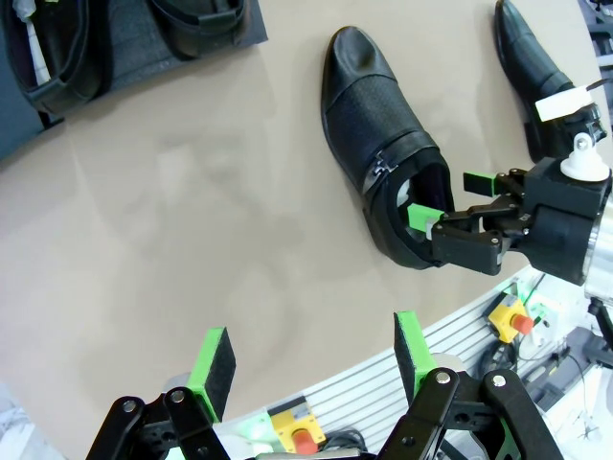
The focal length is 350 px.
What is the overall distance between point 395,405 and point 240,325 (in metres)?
0.44

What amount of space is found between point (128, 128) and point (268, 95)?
0.15 m

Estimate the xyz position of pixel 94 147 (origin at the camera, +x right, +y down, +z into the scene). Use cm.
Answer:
(-22.2, -9.1, 30.3)

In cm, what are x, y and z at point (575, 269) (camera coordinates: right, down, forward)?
(19.1, 2.5, 19.9)

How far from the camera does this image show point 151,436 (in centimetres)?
8.9

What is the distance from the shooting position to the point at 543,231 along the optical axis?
0.699ft

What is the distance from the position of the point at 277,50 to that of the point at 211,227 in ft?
0.67

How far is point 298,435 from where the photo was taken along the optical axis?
51.2 cm

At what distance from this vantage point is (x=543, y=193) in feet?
0.69

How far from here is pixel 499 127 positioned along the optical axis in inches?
17.32

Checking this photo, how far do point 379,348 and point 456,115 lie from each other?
326mm

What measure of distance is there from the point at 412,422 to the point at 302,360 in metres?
0.35

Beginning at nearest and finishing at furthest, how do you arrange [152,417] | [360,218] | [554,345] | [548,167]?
1. [152,417]
2. [548,167]
3. [360,218]
4. [554,345]

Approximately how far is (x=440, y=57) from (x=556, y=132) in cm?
19.9

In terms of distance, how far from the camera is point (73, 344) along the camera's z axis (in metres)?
0.33

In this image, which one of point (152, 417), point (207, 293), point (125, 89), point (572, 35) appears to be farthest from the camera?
point (572, 35)

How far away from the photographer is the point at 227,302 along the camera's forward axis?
0.37 m

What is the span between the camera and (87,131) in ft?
0.97

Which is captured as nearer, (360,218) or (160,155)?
(160,155)

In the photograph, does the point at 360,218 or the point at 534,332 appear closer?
the point at 360,218

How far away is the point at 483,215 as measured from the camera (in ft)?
0.82

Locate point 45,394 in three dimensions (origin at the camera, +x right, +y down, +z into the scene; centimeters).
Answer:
(-34.1, 20.5, 32.2)
